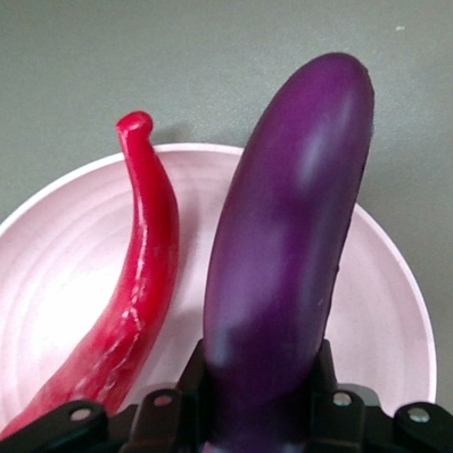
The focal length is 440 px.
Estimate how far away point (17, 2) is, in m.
0.189
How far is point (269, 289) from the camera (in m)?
0.122
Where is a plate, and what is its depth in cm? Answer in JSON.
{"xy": [38, 283], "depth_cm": 18.3}
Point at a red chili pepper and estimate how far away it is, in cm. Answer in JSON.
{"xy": [100, 371], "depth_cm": 16.8}
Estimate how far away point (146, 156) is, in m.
0.162
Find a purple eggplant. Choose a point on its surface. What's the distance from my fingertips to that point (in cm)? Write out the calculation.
Where the fingertips would meet: pixel (262, 364), depth ≈ 16.4 cm
Purple eggplant: pixel (293, 191), depth ≈ 12.0 cm
Ahead = object depth - fingertip depth = 12.0 - 16.4 = -4.4 cm
Right of the fingertips ≈ 1.1 cm
Down from the fingertips ≈ -6.4 cm
Straight-line distance = √(ahead² + right² + down²) = √((-4.4)² + 1.1² + (-6.4)²) = 7.8 cm
